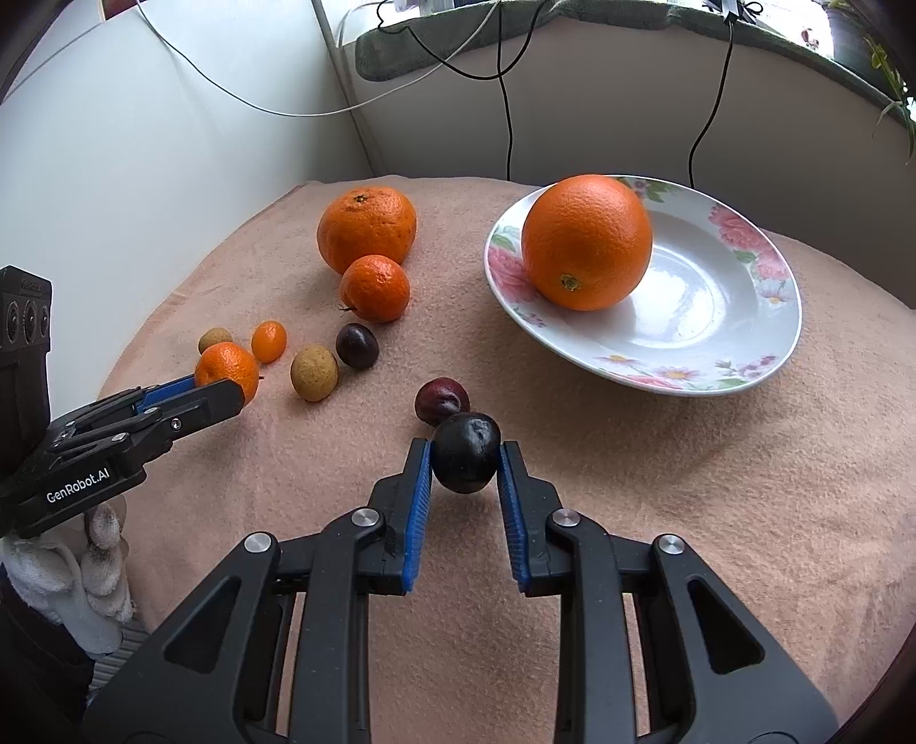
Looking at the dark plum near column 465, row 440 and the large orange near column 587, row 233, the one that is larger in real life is the large orange.
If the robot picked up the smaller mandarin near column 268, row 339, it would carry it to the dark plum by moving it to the right in the frame.
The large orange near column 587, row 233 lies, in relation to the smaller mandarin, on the right side of it in the image.
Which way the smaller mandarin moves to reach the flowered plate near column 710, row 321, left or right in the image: right.
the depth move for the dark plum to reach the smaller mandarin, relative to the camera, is farther
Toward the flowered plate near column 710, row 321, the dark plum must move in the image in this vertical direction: up.
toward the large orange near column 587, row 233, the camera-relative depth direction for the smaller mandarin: closer
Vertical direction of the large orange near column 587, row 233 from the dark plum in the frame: up
